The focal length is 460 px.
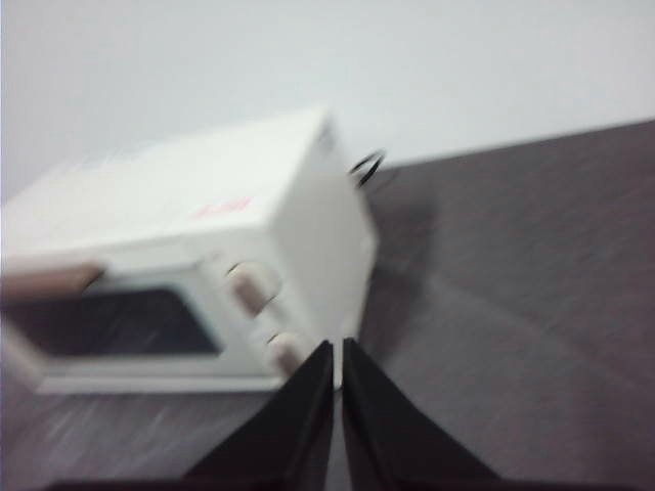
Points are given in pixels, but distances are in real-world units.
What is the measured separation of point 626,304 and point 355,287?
0.237 metres

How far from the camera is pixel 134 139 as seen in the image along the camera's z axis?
0.819 meters

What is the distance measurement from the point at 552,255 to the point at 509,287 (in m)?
0.063

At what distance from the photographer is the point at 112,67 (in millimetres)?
739

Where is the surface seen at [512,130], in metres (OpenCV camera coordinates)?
(0.258, -0.167, 0.678)

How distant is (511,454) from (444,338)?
122 millimetres

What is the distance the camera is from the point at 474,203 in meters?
0.597

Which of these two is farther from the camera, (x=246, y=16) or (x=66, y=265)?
(x=246, y=16)

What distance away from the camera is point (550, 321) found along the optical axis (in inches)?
16.24

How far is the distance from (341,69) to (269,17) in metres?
0.120

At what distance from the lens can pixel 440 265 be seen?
51.8 centimetres

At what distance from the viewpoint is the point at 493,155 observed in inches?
26.78

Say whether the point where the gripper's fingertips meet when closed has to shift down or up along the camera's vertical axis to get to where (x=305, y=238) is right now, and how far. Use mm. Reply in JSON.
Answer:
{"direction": "up", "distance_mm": 34}

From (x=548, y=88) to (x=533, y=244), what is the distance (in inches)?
10.32

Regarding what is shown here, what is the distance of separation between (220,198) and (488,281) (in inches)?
11.33

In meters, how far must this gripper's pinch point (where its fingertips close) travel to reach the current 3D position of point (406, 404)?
0.039

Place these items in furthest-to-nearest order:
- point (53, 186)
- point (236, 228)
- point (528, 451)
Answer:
point (53, 186) → point (528, 451) → point (236, 228)

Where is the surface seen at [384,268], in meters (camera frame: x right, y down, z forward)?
(0.057, 0.029, 0.543)

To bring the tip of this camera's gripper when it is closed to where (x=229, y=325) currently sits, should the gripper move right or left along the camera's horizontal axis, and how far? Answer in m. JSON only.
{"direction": "left", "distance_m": 0.085}

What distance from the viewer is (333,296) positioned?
0.382m

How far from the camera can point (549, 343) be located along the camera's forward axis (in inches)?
15.56

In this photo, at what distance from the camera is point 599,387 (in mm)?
351

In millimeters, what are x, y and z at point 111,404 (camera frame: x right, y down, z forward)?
(-240, 171, 495)

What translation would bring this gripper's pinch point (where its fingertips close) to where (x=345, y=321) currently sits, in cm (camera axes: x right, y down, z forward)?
(0.7, 3.8, 28.0)

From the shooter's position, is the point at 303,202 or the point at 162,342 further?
the point at 162,342

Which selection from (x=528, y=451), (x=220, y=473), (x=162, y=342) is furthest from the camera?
(x=162, y=342)

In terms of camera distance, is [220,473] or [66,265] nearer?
[220,473]
